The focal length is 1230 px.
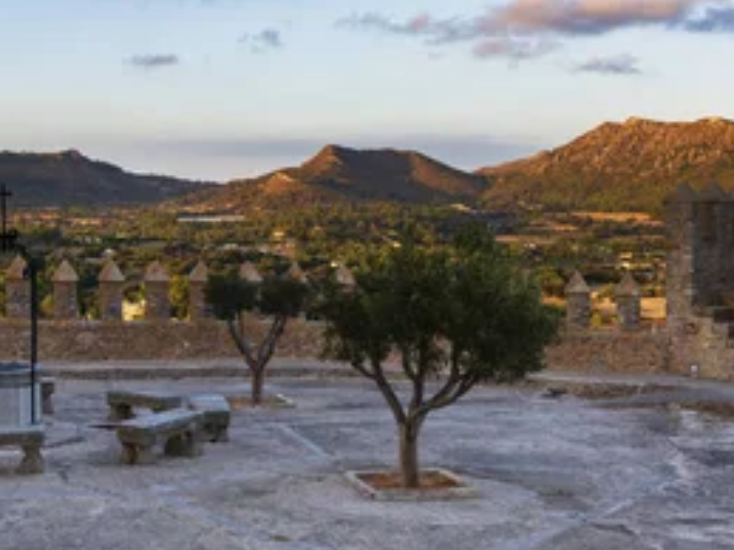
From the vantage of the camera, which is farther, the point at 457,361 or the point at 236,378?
the point at 236,378

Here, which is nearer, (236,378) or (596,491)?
(596,491)

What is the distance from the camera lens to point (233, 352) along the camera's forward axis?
2293 centimetres

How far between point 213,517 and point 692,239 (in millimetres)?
13640

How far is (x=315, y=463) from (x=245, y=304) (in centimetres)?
628

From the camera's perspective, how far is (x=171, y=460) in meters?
12.9

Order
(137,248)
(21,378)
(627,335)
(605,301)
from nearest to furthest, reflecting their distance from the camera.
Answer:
(21,378), (627,335), (605,301), (137,248)

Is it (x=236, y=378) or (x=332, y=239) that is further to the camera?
(x=332, y=239)

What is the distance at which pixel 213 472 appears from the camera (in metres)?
12.3

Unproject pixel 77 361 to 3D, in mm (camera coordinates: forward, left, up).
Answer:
(22225, 5269, -1587)

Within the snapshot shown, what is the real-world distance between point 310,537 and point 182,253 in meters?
46.9

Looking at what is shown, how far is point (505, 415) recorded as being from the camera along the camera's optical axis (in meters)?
17.4

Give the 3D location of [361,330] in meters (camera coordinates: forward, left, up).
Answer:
(11.72, 0.07, -0.52)

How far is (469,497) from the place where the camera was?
11145mm

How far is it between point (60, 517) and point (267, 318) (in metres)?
13.1

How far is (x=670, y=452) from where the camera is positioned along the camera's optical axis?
46.6 ft

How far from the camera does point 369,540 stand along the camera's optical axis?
30.8ft

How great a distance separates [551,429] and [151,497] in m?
6.56

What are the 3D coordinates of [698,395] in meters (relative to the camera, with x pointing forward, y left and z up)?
(18.64, -4.75, -1.72)

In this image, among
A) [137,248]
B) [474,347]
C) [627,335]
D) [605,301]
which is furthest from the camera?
[137,248]

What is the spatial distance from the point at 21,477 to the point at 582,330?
12501mm

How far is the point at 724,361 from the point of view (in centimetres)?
2076

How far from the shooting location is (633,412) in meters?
17.7
